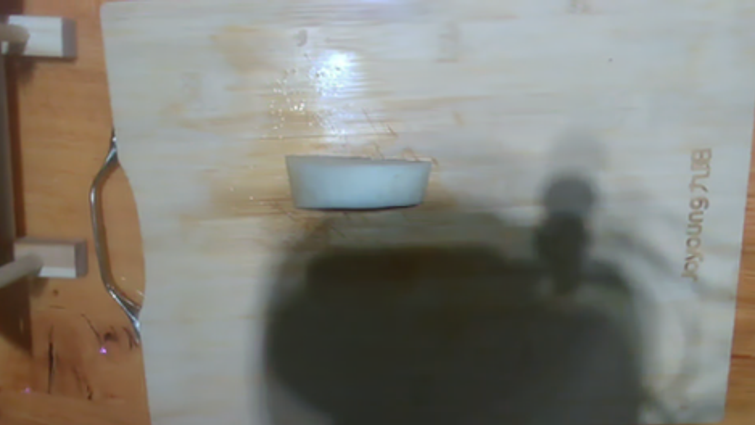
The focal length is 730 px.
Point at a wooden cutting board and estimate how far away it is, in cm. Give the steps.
Pixel: (519, 305)
Endpoints: (140, 219), (742, 219)
Size in the image = 742 - 140 = 602 px
True size: about 32.5 cm
Depth = focal length * true size / size in the image = 730 * 32.5 / 602 = 39.4 cm
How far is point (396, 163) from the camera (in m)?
0.370
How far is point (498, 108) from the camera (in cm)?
38.2
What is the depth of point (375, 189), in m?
0.353
